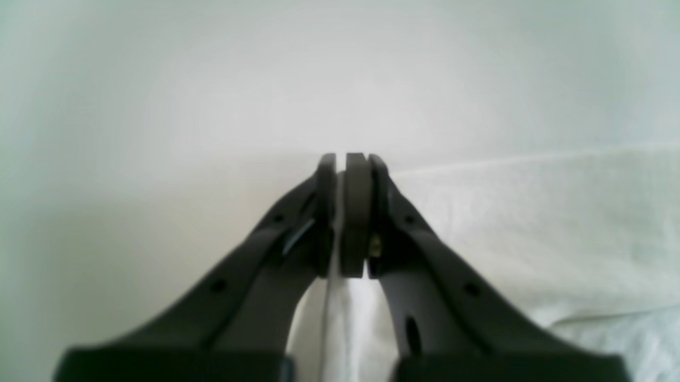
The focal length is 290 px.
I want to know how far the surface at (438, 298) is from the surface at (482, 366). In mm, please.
~22 millimetres

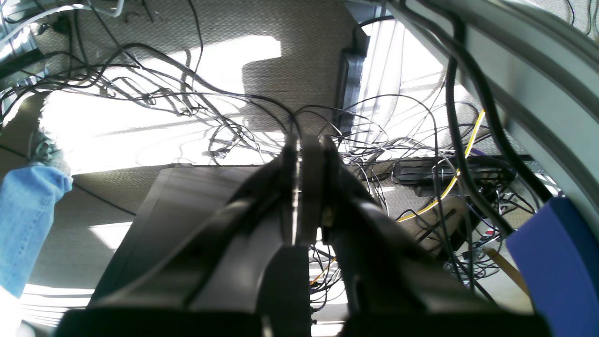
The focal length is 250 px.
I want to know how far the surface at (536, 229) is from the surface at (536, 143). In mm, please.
~51 millimetres

